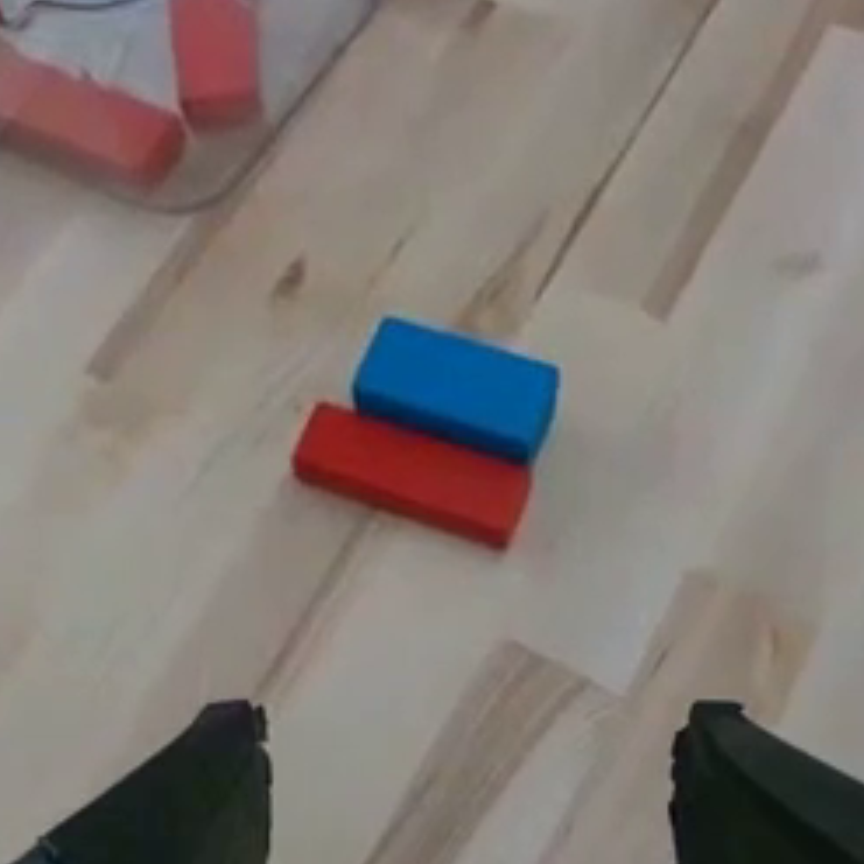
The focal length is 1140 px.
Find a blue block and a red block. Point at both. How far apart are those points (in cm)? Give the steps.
Blue block: at (442, 383), depth ≈ 35.8 cm
Red block: at (372, 459), depth ≈ 36.5 cm
Gap in the image plane ≈ 3.2 cm
Depth gap = 36.5 - 35.8 = 0.7 cm
Straight-line distance = √(gap in the image plane² + depth gap²) = √(3.2² + 0.7²) = 3.3 cm
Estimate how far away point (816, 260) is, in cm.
39.7
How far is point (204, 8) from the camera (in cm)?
44.3
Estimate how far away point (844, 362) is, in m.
0.38
